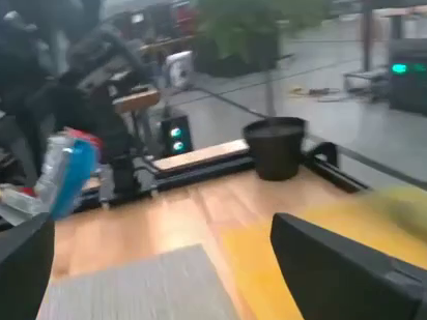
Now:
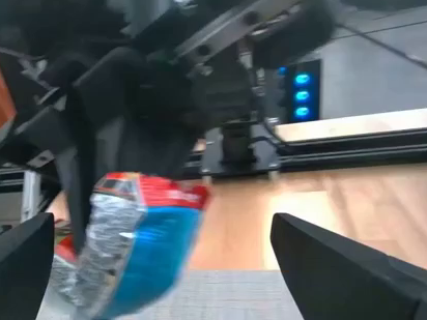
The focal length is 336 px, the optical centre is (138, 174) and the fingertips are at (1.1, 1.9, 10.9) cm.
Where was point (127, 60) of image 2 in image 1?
[56, 87]
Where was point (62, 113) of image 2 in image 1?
[15, 120]
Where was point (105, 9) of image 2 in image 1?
[38, 66]
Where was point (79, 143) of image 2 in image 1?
[27, 136]
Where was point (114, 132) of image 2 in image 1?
[50, 123]
